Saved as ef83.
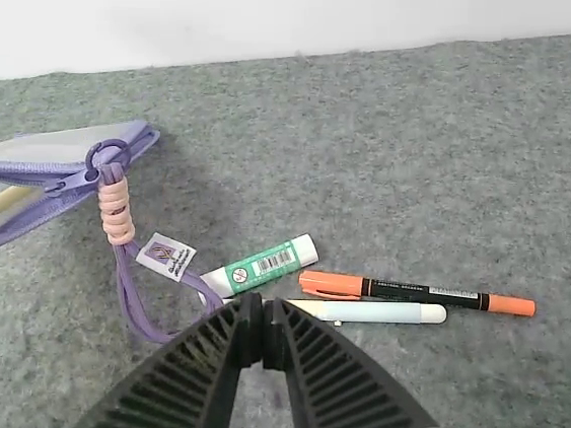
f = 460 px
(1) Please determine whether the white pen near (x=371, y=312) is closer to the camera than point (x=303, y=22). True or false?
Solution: true
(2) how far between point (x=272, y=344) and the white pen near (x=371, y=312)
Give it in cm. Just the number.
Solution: 15.6
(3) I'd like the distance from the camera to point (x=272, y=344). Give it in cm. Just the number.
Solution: 12.1
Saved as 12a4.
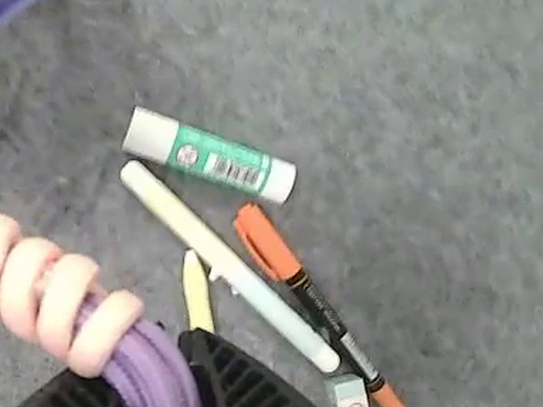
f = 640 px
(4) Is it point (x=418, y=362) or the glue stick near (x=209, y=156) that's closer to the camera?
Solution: glue stick near (x=209, y=156)
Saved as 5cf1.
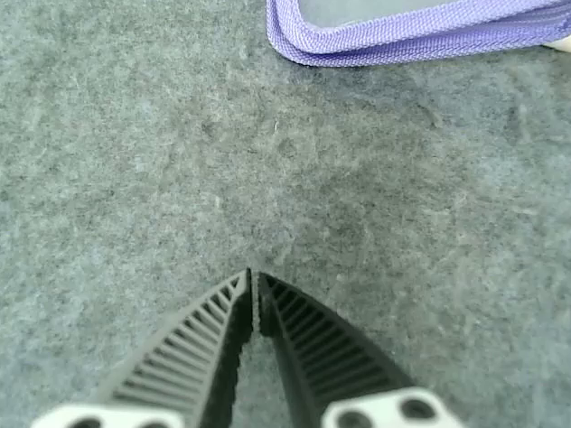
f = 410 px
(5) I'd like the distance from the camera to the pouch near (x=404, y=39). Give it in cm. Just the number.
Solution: 16.1
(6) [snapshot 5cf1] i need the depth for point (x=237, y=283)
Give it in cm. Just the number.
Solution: 11.9
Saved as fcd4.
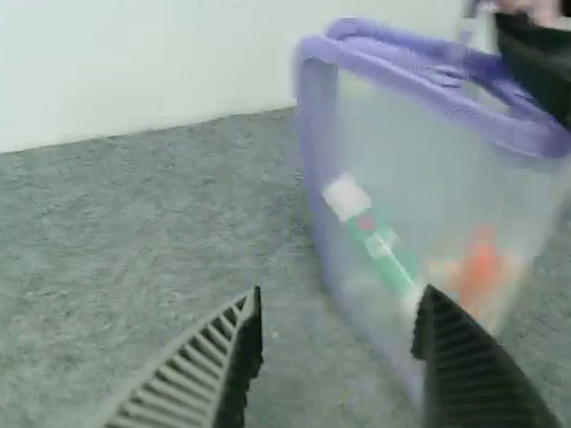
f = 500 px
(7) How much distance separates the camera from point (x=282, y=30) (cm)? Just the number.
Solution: 53.3
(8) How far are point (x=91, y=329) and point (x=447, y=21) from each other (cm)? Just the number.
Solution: 55.0
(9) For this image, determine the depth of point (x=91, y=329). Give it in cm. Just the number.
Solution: 29.9
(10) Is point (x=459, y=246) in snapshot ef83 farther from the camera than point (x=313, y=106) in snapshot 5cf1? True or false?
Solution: true
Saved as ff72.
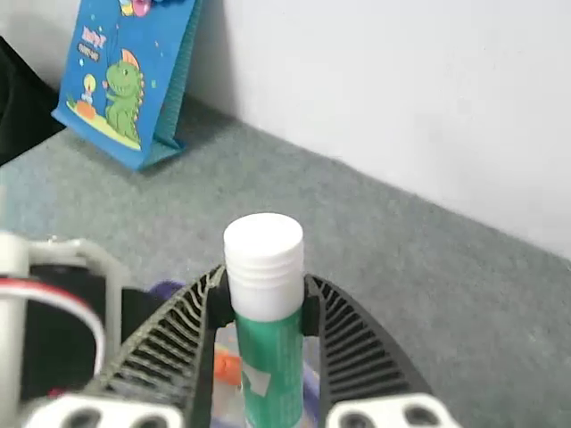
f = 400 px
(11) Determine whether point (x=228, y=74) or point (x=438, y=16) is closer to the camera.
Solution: point (x=438, y=16)
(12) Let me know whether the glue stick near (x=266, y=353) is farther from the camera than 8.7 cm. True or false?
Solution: true
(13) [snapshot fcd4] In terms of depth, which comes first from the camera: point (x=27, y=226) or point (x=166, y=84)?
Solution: point (x=27, y=226)
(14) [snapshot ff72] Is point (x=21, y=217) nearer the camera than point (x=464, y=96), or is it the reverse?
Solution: point (x=464, y=96)
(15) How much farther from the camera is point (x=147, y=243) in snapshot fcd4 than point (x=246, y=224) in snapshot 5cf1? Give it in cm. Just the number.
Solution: 18.5
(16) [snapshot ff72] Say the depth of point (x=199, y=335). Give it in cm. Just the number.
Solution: 10.3
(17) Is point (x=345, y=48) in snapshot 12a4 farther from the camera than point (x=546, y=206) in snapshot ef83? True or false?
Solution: true
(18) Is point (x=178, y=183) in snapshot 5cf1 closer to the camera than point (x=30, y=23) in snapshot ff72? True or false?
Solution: true
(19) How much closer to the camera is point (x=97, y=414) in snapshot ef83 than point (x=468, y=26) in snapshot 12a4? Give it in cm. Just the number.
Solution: 30.4
